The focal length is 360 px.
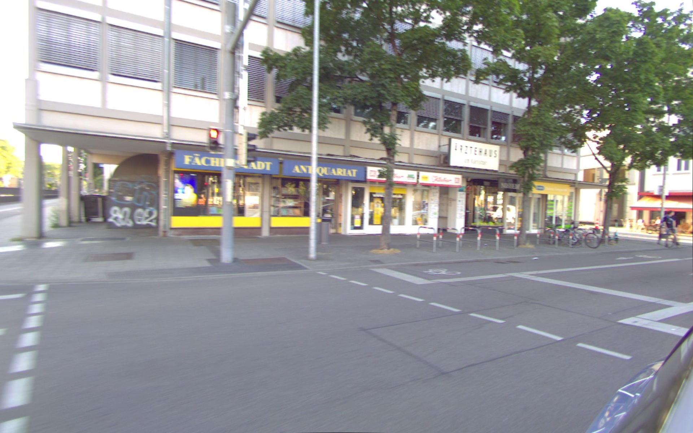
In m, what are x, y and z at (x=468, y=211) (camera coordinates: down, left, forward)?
(-0.05, -7.45, 21.07)

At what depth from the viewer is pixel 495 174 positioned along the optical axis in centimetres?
1809

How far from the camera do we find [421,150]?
1768 cm

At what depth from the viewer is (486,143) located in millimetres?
17302

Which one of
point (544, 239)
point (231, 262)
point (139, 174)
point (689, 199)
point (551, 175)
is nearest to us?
point (231, 262)

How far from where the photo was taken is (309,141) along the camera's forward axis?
49.1 feet

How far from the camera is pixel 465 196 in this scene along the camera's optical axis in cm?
1914

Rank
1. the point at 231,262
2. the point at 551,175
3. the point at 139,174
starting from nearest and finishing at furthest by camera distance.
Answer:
the point at 231,262 < the point at 139,174 < the point at 551,175

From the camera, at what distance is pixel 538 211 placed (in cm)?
2279

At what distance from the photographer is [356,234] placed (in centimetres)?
1564

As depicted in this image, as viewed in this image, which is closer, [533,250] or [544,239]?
[533,250]

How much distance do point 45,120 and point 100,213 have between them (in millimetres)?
7702

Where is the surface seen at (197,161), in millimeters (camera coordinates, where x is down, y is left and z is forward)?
(-1553, 4585, 11407)

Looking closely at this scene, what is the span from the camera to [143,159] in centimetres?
1597

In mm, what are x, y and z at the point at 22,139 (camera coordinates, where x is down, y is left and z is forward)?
(-2032, 9326, 10449)

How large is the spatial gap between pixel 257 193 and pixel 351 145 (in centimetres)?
465

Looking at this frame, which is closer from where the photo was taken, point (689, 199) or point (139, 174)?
point (139, 174)

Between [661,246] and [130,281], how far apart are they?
21790mm

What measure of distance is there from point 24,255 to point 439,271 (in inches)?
389

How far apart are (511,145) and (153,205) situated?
748 inches

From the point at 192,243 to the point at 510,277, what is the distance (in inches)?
357

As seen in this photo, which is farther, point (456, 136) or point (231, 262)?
point (456, 136)

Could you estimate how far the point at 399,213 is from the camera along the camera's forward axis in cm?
1793
